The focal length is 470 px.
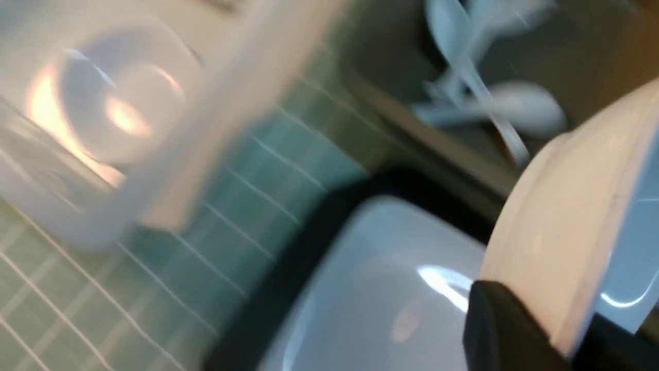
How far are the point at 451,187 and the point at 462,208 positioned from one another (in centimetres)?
2.2

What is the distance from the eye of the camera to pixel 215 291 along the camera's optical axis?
410 mm

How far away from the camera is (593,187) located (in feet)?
0.30

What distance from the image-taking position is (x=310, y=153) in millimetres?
436

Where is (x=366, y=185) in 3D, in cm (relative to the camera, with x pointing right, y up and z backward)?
(2.5, 0.8, -42.7)

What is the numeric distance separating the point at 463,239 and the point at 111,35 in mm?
358

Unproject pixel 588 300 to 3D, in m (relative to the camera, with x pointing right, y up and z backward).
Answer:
(0.044, -0.019, -0.083)

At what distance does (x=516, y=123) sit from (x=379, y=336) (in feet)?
0.75

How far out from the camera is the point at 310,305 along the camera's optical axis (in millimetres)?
404

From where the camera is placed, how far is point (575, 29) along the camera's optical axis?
0.45 metres

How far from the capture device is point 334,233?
0.42 m

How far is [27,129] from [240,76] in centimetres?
21.7

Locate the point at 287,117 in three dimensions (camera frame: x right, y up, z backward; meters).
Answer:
(-0.049, 0.073, -0.447)

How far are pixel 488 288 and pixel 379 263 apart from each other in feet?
1.02

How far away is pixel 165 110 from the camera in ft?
1.32

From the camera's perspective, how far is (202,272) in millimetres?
415

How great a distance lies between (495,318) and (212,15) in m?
0.46

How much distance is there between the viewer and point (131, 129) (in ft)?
1.33
